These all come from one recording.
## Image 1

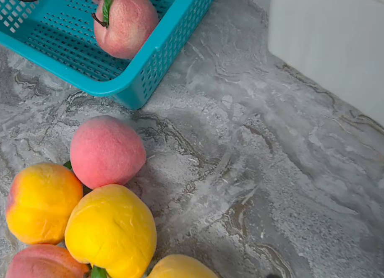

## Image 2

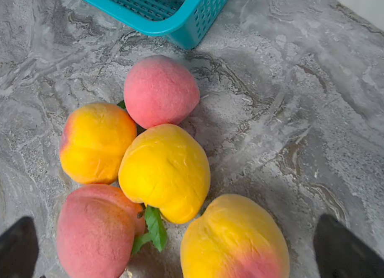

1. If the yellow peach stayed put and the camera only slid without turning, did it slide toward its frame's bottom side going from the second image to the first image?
no
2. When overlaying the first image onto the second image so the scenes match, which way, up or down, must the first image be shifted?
up
